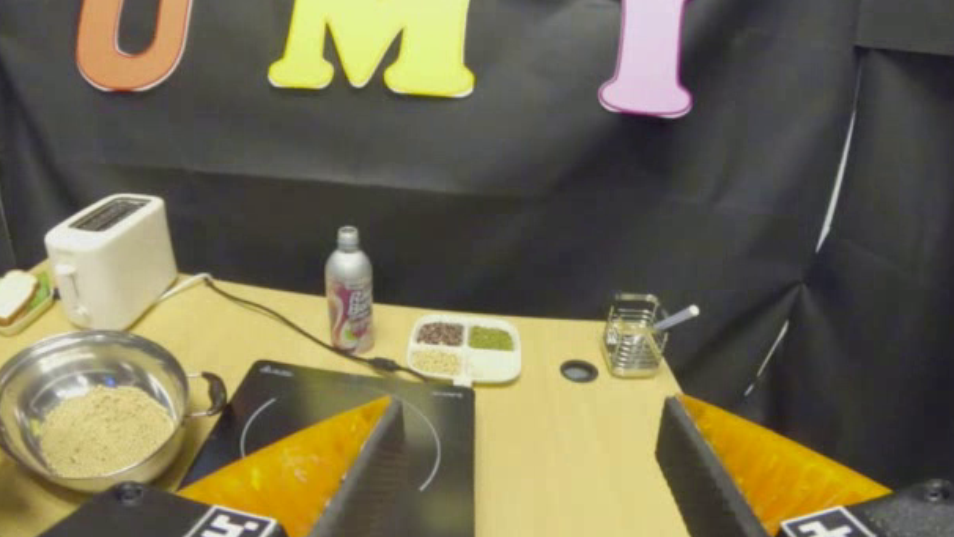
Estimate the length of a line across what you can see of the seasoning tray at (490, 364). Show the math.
Actual span ~ 16.3 cm
Opposite edges: (408, 343), (520, 354)
Span in pixels = sqrt((520 - 408)**2 + (354 - 343)**2) = 113 px
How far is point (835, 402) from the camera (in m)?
0.751
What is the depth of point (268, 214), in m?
0.840
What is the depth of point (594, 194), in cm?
87.6
